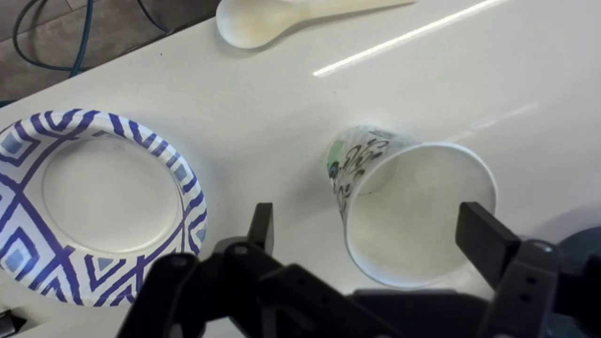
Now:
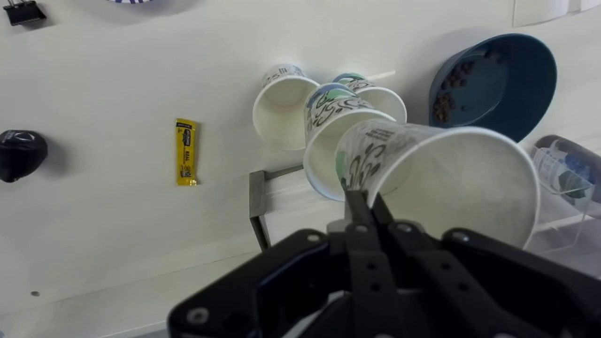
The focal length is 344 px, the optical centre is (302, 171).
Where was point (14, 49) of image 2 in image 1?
out of view
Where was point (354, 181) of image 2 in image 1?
moved
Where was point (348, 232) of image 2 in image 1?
on the gripper
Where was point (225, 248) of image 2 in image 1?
out of view
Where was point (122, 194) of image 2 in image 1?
out of view
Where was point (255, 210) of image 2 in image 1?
out of view
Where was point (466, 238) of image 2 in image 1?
on the gripper
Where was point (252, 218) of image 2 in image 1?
out of view
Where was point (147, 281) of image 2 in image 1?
out of view
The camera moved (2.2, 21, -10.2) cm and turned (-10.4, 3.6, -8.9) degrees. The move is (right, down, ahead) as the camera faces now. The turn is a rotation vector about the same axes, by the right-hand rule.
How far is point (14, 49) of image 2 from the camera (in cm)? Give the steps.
In image 1: out of view, so can't triangulate
Estimated depth ≈ 41.1 cm
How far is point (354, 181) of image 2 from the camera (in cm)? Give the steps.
In image 1: it moved, so can't triangulate
Estimated depth ≈ 19.1 cm
